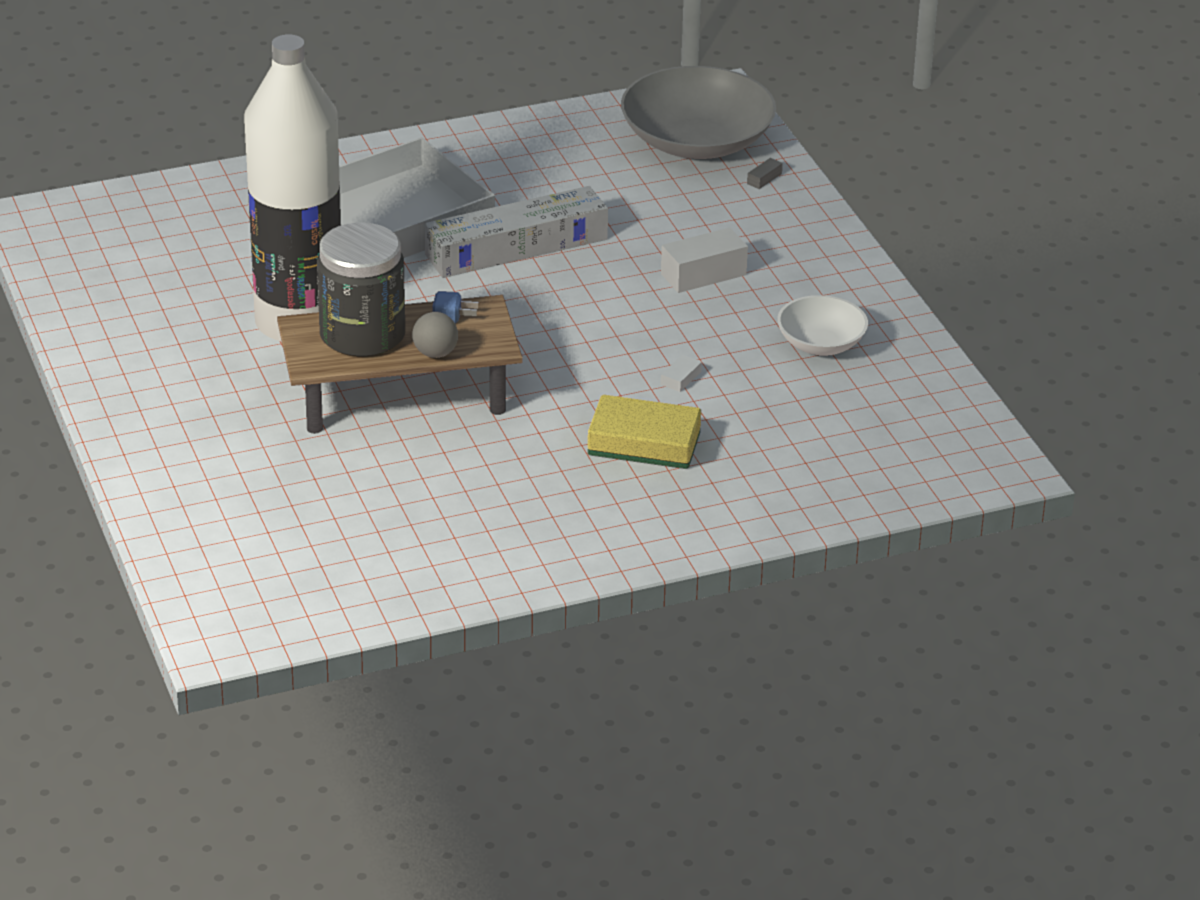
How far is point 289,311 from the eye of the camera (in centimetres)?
333.2

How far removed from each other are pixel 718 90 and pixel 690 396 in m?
0.536

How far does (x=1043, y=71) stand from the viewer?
5.633m

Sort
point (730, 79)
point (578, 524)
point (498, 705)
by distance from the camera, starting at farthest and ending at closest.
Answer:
1. point (498, 705)
2. point (730, 79)
3. point (578, 524)

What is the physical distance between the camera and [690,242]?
3.447 m

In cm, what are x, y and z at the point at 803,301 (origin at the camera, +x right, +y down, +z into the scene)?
(20.0, -14.6, 338.6)

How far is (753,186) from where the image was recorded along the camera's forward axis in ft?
11.798

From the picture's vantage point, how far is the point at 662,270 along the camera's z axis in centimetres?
345.7

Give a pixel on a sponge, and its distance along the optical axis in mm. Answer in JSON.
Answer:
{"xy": [644, 431], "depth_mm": 3201}

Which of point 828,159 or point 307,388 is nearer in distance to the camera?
point 307,388

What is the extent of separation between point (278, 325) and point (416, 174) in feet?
1.278

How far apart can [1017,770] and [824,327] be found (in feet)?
3.493

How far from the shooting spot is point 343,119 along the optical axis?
5.474 metres

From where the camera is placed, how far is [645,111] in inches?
145.06

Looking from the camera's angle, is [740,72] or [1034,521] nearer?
[1034,521]

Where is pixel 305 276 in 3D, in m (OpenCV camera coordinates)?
(-0.283, -0.167, 3.309)

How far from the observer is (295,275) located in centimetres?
330.7

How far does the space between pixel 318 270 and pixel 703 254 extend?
1.437 ft
